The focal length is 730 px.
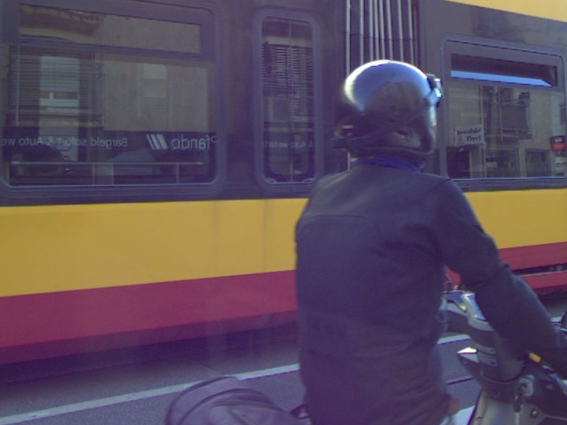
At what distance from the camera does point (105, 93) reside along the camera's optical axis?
15.4 feet

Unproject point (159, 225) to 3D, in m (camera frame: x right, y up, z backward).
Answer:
(-0.82, -0.08, -4.79)

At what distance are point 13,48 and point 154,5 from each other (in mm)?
954

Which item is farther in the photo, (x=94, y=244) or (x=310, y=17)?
(x=310, y=17)

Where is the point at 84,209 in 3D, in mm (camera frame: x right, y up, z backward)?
(-1226, 20, -4497)

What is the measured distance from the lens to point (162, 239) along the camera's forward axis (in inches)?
191

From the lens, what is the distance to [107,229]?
4598 mm

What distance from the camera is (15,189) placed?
4281 mm

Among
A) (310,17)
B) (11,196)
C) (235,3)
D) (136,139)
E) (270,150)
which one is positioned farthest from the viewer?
(136,139)

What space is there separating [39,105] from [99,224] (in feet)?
2.61

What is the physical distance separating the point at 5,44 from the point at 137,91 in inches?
112

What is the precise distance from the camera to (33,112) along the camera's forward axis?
4350mm

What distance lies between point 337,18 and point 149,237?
2190mm

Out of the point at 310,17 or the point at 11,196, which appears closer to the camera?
the point at 11,196

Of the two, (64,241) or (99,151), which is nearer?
(64,241)

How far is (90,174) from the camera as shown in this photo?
4877 mm

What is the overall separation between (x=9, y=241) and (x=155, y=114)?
3.20 metres

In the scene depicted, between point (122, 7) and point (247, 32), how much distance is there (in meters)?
0.90

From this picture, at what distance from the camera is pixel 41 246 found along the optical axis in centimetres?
437

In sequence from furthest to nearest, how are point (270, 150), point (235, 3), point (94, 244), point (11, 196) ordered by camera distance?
point (235, 3)
point (94, 244)
point (11, 196)
point (270, 150)

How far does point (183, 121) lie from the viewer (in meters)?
5.24

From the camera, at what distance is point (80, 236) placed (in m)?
4.50

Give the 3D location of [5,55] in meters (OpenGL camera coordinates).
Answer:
(-1.62, 0.88, -4.18)
